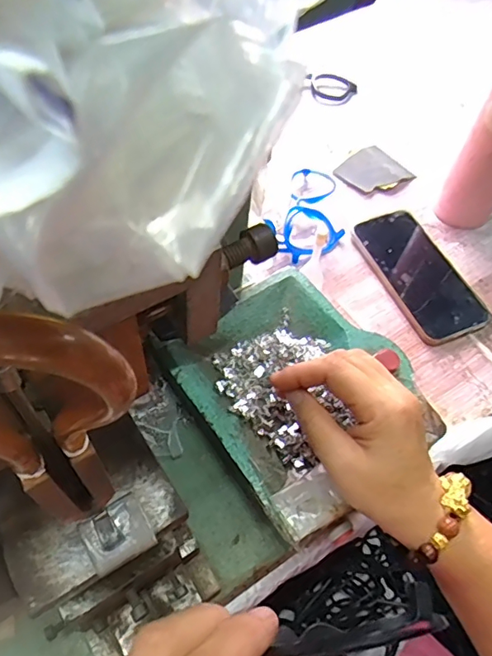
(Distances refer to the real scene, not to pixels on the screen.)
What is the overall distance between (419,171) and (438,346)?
0.262 metres

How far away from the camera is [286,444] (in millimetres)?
377

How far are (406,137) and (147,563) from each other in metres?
0.721

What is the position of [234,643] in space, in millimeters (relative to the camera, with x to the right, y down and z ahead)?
(-4, 115, 183)

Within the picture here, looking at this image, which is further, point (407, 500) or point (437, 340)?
point (437, 340)

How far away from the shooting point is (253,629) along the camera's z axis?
0.630 ft

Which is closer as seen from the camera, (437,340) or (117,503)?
(117,503)

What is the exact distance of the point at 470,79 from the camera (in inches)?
29.92

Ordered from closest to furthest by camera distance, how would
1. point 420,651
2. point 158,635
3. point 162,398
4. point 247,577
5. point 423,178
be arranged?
point 158,635
point 247,577
point 162,398
point 420,651
point 423,178

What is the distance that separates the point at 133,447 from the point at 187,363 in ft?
0.524

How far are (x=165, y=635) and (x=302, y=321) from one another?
0.948 feet

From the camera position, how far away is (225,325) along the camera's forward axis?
16.65 inches

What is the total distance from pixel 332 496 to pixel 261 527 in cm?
5.7

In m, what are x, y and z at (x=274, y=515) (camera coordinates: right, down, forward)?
(0.019, 0.125, 0.338)

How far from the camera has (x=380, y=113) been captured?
2.991 ft

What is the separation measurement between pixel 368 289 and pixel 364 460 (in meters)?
0.266

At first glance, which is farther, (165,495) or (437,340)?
(437,340)

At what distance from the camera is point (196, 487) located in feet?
1.230

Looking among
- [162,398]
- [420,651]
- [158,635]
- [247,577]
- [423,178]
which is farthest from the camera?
[423,178]

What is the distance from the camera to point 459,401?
0.475 meters

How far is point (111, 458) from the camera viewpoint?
0.239 m

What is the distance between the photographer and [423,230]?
0.580 meters

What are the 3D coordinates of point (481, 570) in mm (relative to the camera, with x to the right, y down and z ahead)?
(140, 144, 308)
